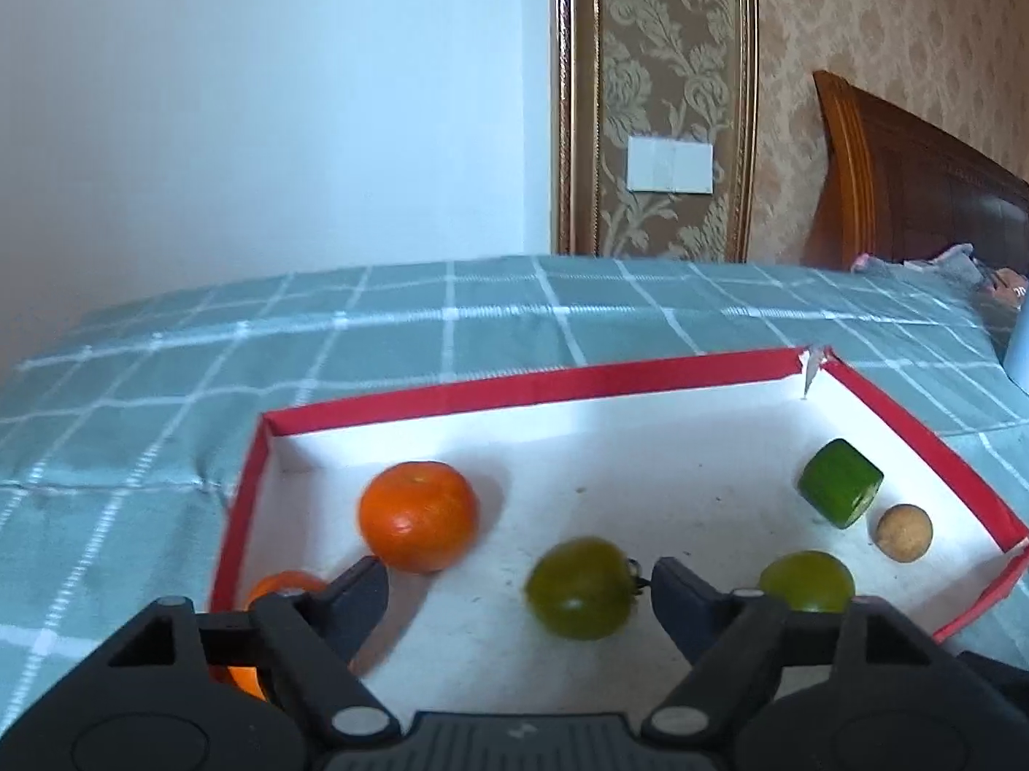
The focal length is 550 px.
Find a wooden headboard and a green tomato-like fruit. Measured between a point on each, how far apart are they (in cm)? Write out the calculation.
Wooden headboard: pixel (906, 190), depth ≈ 96.2 cm
Green tomato-like fruit: pixel (582, 589), depth ≈ 15.9 cm
Gap across the image ≈ 110.4 cm
Depth gap = 96.2 − 15.9 = 80.3 cm
Straight-line distance = √(gap across the image² + depth gap²) = √(110.4² + 80.3²) = 136.5 cm
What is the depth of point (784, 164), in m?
0.929
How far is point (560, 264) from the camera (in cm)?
55.4
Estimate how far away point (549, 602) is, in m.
0.160
